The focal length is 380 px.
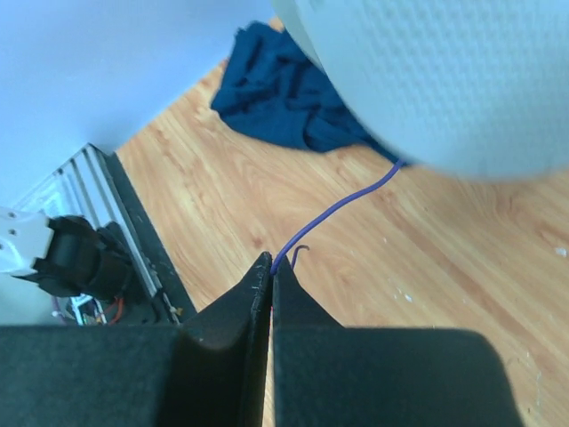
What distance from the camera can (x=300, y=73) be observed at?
1.864 ft

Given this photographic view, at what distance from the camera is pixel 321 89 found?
0.539 metres

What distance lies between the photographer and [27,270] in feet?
1.345

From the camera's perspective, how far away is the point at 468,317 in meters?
0.375

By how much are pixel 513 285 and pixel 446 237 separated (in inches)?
3.10

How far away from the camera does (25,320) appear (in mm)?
598

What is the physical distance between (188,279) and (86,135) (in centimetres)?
39.0

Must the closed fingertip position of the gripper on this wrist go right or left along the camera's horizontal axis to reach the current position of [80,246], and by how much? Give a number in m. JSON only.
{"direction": "left", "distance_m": 0.238}

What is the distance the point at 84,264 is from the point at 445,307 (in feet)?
1.355

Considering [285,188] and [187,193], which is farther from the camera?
[187,193]

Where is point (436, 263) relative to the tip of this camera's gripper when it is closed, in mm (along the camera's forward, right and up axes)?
(259, 167, -35)

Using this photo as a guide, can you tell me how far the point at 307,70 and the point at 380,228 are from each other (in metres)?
0.272

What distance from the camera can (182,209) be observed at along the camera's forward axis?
22.61 inches

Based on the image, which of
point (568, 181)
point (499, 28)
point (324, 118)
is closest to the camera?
point (499, 28)

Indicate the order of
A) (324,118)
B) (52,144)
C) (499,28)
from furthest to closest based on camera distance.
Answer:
1. (52,144)
2. (324,118)
3. (499,28)

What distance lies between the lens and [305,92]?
21.91 inches

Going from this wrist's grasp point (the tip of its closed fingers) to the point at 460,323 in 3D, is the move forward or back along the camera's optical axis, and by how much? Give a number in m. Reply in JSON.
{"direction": "forward", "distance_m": 0.226}

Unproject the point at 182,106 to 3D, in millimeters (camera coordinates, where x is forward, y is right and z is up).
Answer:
(674, -179, 189)

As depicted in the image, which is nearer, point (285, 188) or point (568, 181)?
point (568, 181)

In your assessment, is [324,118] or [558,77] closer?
[558,77]

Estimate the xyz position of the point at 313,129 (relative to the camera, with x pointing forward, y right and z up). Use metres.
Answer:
(0.510, 0.039, 0.112)

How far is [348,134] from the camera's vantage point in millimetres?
490

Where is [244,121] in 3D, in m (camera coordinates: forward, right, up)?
(0.573, -0.059, 0.138)

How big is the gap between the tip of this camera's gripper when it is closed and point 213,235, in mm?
395

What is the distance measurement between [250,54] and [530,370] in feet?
1.879

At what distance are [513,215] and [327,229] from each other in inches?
8.00

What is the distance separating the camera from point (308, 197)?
502 millimetres
